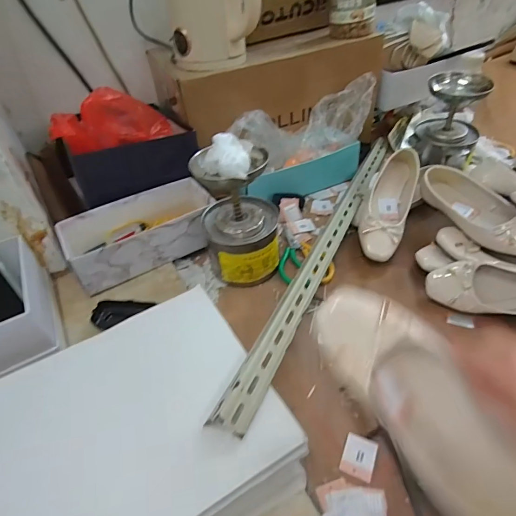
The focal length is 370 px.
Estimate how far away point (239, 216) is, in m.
0.588
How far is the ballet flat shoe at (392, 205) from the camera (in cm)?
73.8
